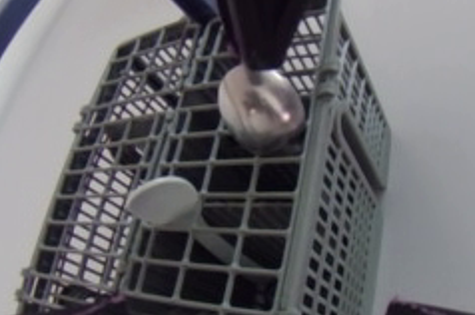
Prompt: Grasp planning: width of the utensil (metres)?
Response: 0.027 m.

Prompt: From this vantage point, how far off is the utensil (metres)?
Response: 0.158 m.

